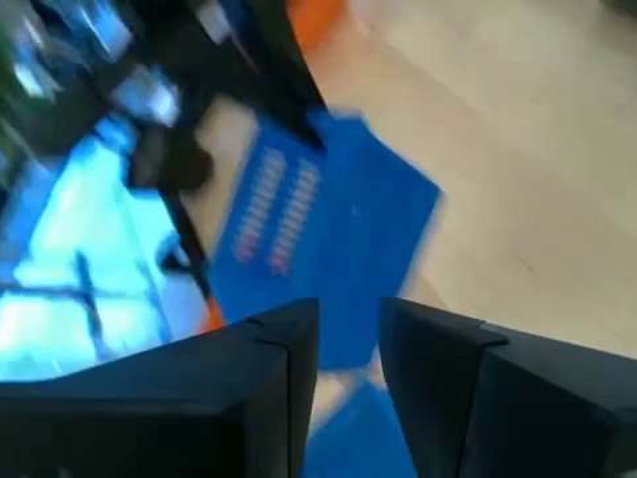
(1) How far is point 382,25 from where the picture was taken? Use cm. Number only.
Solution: 52.2
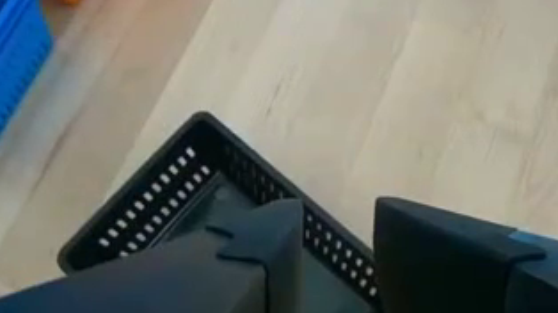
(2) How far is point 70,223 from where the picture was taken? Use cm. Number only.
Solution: 36.8
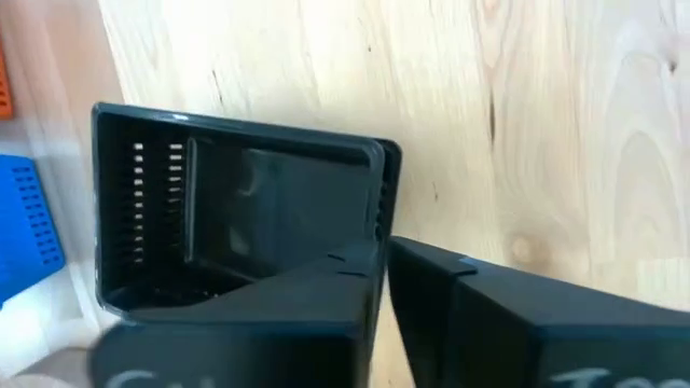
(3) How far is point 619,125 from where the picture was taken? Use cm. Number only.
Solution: 19.0
